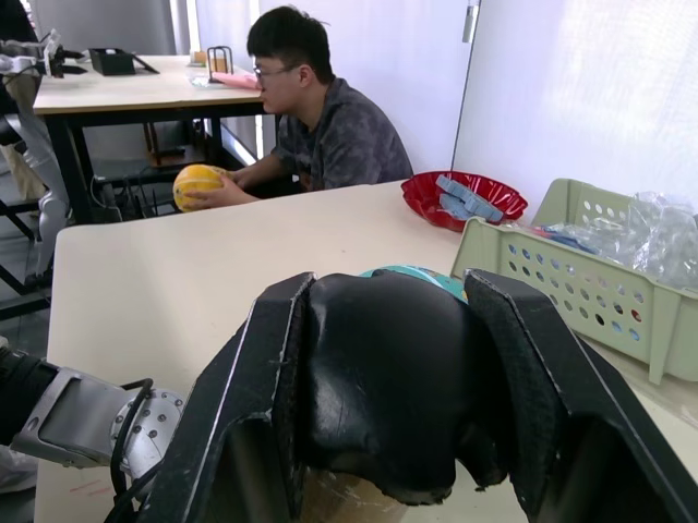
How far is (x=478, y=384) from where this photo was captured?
70 millimetres

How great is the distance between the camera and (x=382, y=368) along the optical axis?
69 mm

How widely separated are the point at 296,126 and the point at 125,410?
1.240 meters

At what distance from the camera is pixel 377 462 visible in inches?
2.47

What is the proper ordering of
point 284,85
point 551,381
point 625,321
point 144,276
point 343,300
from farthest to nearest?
point 284,85
point 144,276
point 625,321
point 343,300
point 551,381

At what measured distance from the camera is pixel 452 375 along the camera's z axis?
7.0 centimetres

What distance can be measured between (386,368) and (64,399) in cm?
33.7

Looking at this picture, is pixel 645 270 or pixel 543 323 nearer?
pixel 543 323

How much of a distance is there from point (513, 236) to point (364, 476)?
52.8cm

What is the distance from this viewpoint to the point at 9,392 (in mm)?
292

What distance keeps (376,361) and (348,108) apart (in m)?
1.198

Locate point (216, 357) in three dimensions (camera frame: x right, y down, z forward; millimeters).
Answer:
(-21, 16, 66)

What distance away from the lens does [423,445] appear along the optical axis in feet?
0.209

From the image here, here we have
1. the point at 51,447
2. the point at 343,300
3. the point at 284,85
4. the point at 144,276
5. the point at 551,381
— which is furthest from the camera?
the point at 284,85

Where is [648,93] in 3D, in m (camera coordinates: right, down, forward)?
(0.507, -0.279, 0.701)

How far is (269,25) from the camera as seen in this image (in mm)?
1128

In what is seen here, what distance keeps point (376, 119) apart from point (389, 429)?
120.2 centimetres

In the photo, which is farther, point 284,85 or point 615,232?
point 284,85

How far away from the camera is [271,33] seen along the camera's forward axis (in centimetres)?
112.9

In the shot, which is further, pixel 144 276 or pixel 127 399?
pixel 144 276

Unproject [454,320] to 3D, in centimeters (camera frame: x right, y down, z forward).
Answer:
(2.0, 1.2, 7.9)

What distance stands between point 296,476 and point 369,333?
25 mm

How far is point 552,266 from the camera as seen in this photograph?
523 mm
